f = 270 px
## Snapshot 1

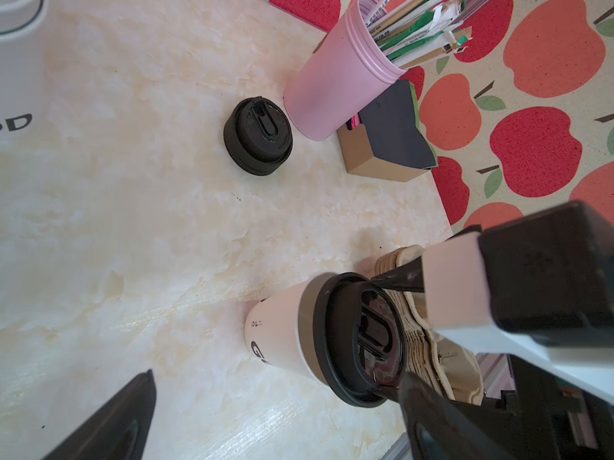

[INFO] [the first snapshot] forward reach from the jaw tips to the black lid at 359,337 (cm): 7
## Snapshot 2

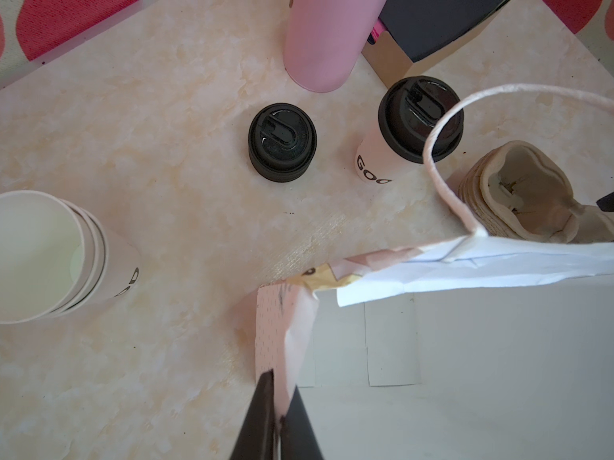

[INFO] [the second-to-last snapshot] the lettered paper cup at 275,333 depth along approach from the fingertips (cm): 11
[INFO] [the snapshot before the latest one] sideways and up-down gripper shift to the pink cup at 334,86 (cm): right: 9; up: 9
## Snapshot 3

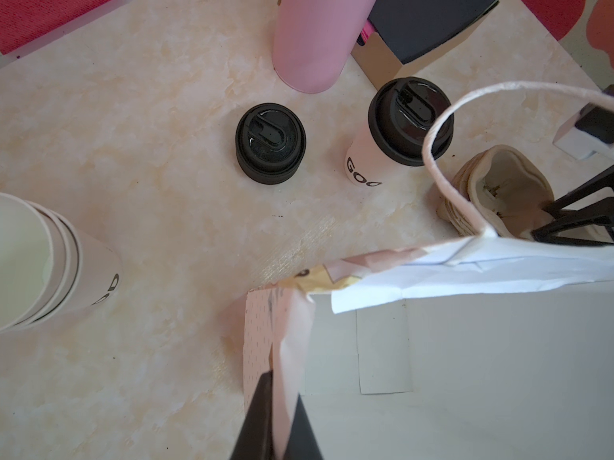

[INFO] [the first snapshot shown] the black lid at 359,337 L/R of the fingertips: right
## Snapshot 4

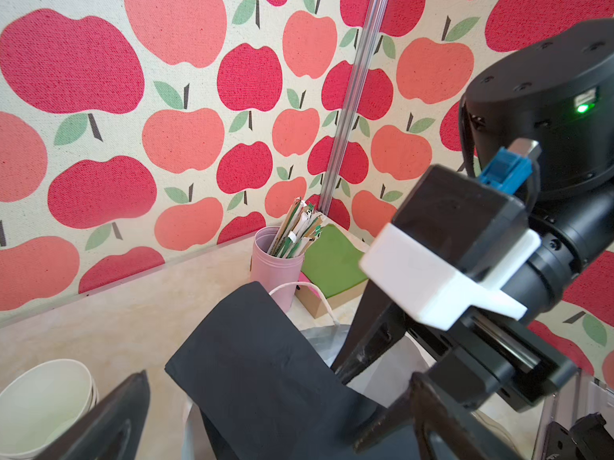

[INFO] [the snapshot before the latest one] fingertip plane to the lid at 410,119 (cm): 21
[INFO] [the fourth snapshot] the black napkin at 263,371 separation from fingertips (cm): 9
